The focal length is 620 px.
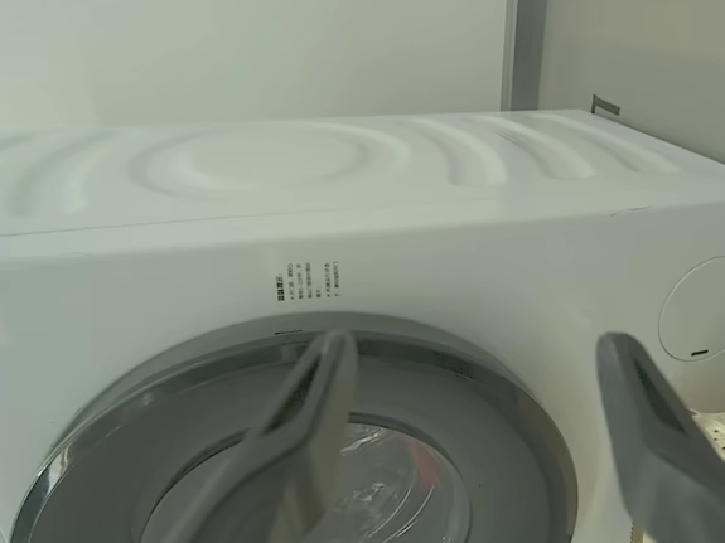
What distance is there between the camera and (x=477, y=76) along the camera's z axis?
981 mm

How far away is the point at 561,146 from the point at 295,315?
13.75 inches

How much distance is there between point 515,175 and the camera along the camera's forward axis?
548 millimetres

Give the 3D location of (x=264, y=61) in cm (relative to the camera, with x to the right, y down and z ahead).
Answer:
(-13.7, -30.1, 95.2)

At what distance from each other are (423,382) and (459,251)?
4.02 inches

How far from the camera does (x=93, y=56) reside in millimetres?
921

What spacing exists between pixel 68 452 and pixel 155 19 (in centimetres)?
67.4

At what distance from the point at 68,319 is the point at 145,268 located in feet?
0.205

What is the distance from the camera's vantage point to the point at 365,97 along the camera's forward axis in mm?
980

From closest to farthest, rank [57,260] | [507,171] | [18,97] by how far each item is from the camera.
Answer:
[57,260] < [507,171] < [18,97]

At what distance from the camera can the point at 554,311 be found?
475 millimetres

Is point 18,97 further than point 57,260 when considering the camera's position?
Yes

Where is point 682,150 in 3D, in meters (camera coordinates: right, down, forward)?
(0.331, -0.128, 0.611)

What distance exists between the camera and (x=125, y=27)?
915mm

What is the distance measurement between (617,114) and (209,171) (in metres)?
0.532

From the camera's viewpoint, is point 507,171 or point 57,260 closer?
point 57,260

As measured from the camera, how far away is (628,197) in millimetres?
480

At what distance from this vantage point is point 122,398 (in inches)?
17.11

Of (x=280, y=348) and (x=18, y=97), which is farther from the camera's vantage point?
(x=18, y=97)

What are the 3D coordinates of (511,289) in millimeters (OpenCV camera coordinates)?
(114, 13, 464)

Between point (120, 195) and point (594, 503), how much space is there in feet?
1.635

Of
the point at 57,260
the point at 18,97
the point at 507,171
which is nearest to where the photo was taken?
the point at 57,260

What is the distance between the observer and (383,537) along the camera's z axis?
63.4cm
